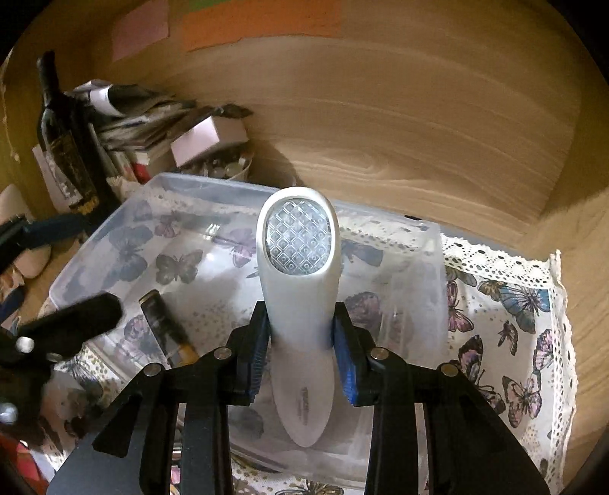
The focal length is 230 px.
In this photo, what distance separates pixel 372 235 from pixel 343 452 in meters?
0.199

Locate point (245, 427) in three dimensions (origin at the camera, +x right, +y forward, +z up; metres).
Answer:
(-0.035, 0.120, -0.114)

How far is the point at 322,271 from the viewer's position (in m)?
0.100

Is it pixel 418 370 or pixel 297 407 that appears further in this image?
pixel 297 407

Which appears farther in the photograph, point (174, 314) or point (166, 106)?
point (166, 106)

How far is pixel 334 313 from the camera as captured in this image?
0.351 ft

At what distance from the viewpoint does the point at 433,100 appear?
0.588ft

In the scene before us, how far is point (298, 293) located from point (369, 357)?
0.041m

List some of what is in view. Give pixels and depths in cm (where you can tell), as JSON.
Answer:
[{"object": "small pale box", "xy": [207, 139], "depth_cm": 22.2}, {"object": "tube", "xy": [163, 328], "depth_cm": 15.3}, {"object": "white torch", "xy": [298, 244], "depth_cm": 10.3}, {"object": "butterfly-print cloth", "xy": [514, 305]}, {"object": "dark wine bottle", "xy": [64, 141]}]

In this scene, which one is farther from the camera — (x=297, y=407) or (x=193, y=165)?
(x=193, y=165)

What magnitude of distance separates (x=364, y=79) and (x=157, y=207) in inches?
11.06

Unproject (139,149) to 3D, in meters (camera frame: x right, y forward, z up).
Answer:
(-0.188, 0.211, 0.121)

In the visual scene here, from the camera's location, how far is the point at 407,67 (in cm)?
16.5

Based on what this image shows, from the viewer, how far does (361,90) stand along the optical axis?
0.662 feet

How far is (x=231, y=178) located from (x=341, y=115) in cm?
14.4

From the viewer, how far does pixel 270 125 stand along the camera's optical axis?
26.4 cm

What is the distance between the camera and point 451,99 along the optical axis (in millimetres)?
169

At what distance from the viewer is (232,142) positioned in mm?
246
